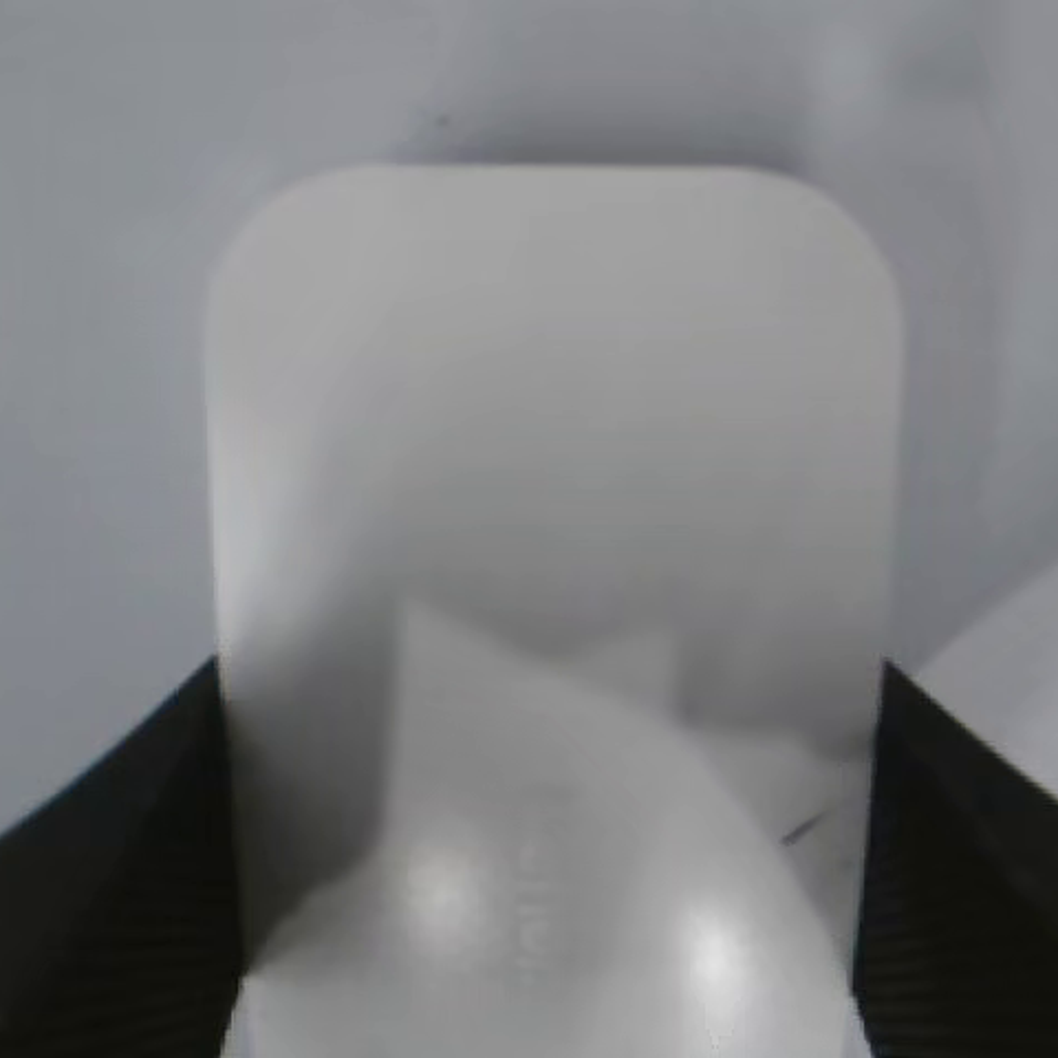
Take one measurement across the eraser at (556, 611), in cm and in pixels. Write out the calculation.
True span ≈ 6.1 cm
Opposite edges: (217, 611), (884, 611)
Span in pixels = 884 - 217 = 667 px
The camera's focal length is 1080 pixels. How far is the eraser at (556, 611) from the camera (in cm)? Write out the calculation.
Depth = focal length × true span / span in pixels = 1080 × 6.1 / 667 = 9.9 cm
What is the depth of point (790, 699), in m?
0.101
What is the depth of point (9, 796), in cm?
14.1
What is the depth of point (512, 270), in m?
0.094
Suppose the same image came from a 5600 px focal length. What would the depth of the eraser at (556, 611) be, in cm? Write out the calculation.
Depth = focal length × true span / span in pixels = 5600 × 6.1 / 667 = 51.2 cm
